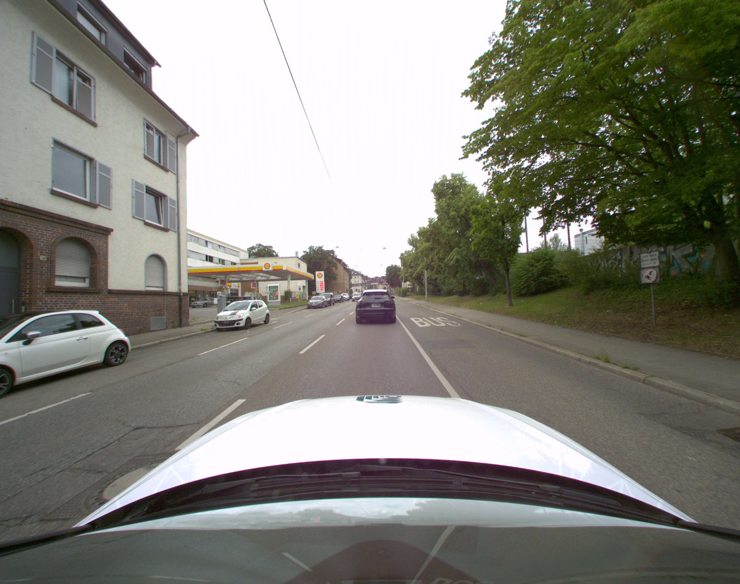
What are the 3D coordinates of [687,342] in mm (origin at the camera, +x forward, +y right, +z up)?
(5889, 6646, -1106)

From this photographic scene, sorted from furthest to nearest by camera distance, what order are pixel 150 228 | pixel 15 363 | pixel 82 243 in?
pixel 150 228 → pixel 82 243 → pixel 15 363

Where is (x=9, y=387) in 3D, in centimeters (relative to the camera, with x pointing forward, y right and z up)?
(499, -659, -172)

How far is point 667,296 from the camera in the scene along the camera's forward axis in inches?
372

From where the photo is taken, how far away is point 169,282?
14.0m

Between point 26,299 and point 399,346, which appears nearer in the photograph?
point 399,346

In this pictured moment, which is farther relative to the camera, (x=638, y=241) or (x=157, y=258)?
(x=157, y=258)

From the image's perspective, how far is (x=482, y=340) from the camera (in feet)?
27.2

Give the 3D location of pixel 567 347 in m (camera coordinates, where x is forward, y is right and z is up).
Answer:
(6.53, 4.53, -1.33)

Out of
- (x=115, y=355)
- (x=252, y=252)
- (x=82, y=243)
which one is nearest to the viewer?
(x=115, y=355)

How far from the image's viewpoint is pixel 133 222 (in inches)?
477

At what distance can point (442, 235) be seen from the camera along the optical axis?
90.9 feet

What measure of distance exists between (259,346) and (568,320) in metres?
10.7

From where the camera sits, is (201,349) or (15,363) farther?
(201,349)

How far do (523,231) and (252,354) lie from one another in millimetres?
22546

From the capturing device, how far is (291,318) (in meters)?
18.9

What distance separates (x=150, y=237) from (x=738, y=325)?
20074 millimetres

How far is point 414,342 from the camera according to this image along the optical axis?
822cm

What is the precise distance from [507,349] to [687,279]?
9.20 m

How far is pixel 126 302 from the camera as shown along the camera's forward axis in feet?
37.8

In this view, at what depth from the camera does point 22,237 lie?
8.36 meters

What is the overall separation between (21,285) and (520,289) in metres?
22.8

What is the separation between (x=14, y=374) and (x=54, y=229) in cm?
662
